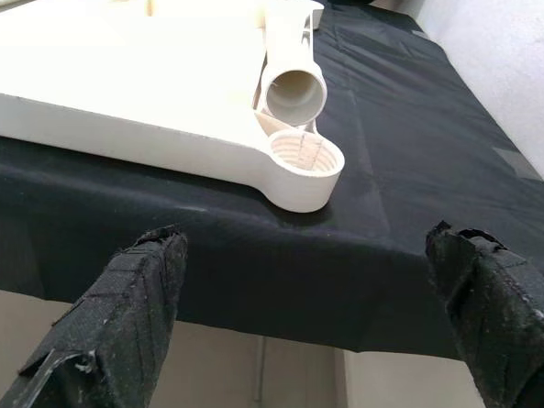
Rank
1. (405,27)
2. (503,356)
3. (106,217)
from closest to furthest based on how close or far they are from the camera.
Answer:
(503,356) < (106,217) < (405,27)

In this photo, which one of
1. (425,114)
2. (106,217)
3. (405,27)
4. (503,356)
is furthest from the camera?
(405,27)

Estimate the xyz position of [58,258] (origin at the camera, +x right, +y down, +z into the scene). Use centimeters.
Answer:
(-15.2, 3.8, 26.6)

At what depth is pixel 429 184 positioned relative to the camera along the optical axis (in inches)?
13.09

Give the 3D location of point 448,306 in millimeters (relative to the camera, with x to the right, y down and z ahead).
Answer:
(44, 25, 91)

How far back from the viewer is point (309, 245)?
254 mm

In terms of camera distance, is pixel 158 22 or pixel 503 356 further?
pixel 158 22

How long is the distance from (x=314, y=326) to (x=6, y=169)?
0.245m

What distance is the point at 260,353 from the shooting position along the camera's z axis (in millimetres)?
898

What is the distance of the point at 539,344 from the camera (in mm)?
61

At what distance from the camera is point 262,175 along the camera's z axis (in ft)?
0.847

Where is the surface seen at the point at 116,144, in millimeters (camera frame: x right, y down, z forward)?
(-108, -41, 259)

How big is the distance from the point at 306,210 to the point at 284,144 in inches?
2.10

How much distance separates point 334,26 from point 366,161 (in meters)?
0.488

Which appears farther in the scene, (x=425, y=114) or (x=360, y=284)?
(x=425, y=114)

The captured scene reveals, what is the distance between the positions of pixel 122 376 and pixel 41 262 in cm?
24.7

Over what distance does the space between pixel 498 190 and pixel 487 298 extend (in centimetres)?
32.7

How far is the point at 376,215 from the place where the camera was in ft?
0.918

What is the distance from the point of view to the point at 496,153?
41.8 centimetres

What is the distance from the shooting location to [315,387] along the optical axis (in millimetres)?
882

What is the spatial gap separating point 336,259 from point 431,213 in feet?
0.319

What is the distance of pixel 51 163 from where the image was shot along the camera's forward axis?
258 mm

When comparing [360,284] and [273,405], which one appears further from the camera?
[273,405]
